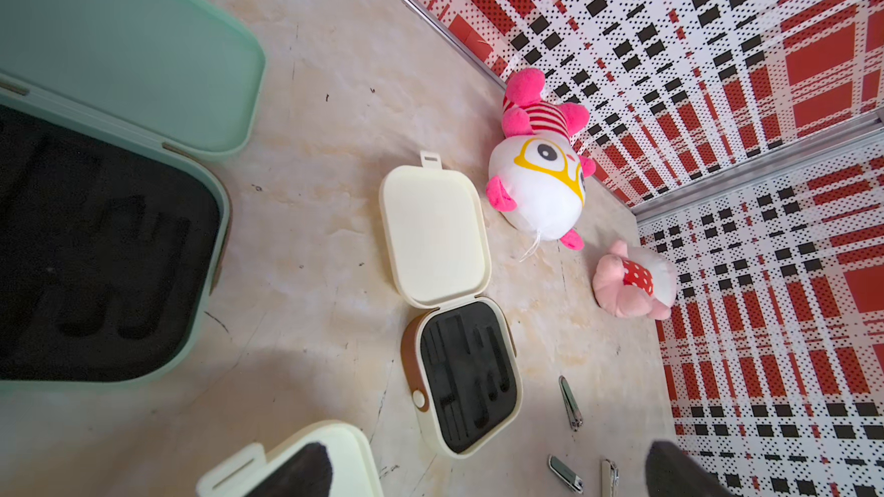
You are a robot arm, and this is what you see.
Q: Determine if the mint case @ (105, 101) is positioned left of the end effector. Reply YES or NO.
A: YES
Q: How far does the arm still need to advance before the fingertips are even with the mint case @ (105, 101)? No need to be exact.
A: Approximately 11 cm
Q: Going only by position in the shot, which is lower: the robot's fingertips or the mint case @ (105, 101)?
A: The robot's fingertips
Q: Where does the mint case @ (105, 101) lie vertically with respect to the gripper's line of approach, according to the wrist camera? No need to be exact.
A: Up: 8 cm
